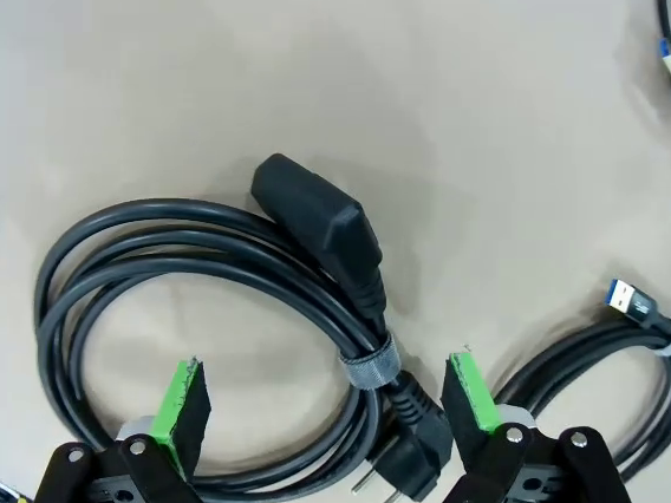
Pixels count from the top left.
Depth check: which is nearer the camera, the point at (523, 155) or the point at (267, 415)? point at (523, 155)
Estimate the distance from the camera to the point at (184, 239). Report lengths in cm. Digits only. 13.3
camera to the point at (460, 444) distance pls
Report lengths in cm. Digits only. 11.6
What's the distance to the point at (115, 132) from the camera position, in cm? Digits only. 12.9
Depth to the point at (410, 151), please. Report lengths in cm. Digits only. 14.2
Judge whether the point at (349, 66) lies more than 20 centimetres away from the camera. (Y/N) N
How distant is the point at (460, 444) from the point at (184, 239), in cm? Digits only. 10.8
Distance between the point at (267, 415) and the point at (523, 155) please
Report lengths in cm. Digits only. 14.9
